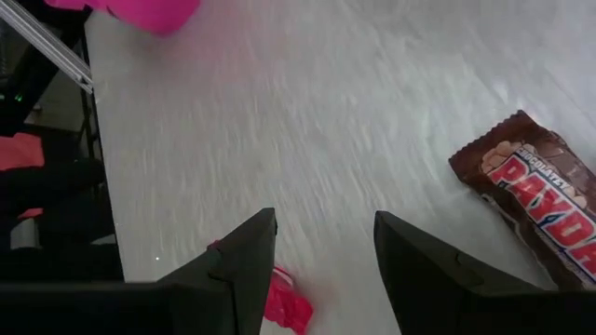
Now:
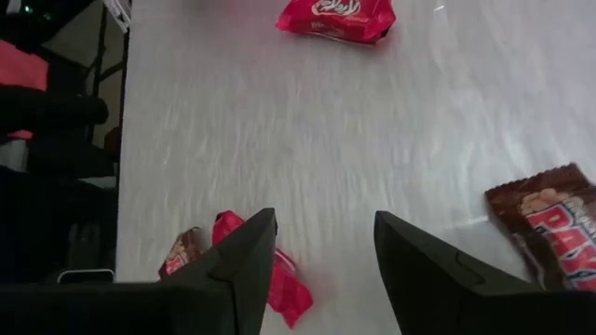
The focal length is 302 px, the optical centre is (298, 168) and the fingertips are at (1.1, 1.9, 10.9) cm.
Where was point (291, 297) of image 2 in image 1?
[293, 311]
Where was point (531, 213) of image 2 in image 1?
[491, 170]
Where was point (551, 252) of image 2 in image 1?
[518, 204]
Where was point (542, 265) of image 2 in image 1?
[515, 218]
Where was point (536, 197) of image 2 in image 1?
[494, 153]
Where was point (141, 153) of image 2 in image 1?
[129, 204]
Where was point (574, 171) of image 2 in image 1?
[522, 118]
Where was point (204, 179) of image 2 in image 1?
[191, 215]
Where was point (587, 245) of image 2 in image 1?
[547, 188]
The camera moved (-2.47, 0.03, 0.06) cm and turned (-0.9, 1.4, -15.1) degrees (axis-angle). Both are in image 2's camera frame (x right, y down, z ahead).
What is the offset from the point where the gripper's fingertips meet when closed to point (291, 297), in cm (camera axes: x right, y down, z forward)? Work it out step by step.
Same point in image 1: (293, 311)
Lens distortion: small
Without the rotation = (293, 311) rotated by (0.9, -1.4, 15.1) degrees = (249, 298)
Disparity in x = 249 − 291 = -42 px
Pixels from centre = 249 − 298 = -49 px
Depth = (focal length × move right − pixels from centre × move ahead) / disparity = (302 × (-2.47) − (-49) × 0.06) / (-42) = (-745.94 − (-2.94)) / (-42) = -743 / (-42) = 17.7 cm
Right of the camera = (x − centre x) × depth / focal length = (291 − 298) × 17.7 / 302 = -0.4 cm
Down from the camera = (y − centre y) × depth / focal length = (297 − 168) × 17.7 / 302 = 7.6 cm
Offset = (right, down, depth) − fingertips = (-0.4, 7.6, 17.7) − (1.1, 1.9, 10.9) = (-1.5, 5.7, 6.8) cm
If I closed now, would that point be between the fingertips? no
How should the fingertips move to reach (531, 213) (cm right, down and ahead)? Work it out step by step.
Same point in image 1: (491, 170)
Lens distortion: small
Without the rotation = (491, 170) rotated by (0.9, -1.4, 15.1) degrees = (474, 214)
Disparity in x = 474 − 531 = -57 px
Pixels from centre = 474 − 298 = 176 px
Depth = (focal length × move right − pixels from centre × move ahead) / disparity = (302 × (-2.47) − 176 × 0.06) / (-57) = (-745.94 − 10.56) / (-57) = -756.5 / (-57) = 13.3 cm
Right of the camera = (x − centre x) × depth / focal length = (531 − 298) × 13.3 / 302 = 10.3 cm
Down from the camera = (y − centre y) × depth / focal length = (213 − 168) × 13.3 / 302 = 2.0 cm
Offset = (right, down, depth) − fingertips = (10.3, 2.0, 13.3) − (1.1, 1.9, 10.9) = (9.2, 0.1, 2.4) cm
If I closed now, would that point be between the fingertips? no
